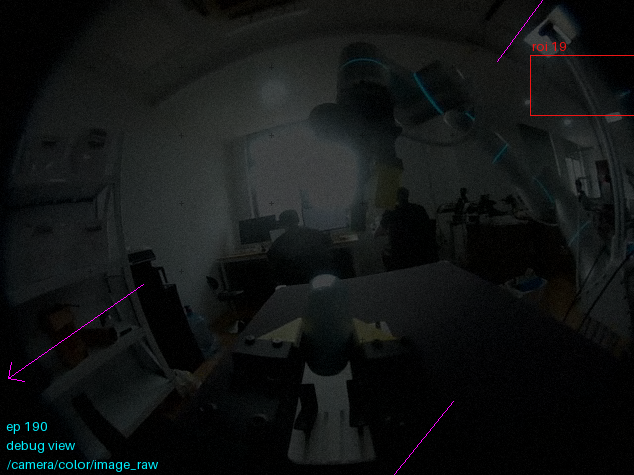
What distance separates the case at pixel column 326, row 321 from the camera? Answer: 0.09 m
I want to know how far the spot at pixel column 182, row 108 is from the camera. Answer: 1.56 m
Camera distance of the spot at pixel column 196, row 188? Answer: 2.10 m
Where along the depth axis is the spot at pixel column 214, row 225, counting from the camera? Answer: 2.41 m
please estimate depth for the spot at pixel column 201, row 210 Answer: 2.18 m
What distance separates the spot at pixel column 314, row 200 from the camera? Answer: 2.84 m
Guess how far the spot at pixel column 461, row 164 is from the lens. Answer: 2.23 m
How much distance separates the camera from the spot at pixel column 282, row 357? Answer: 0.07 m
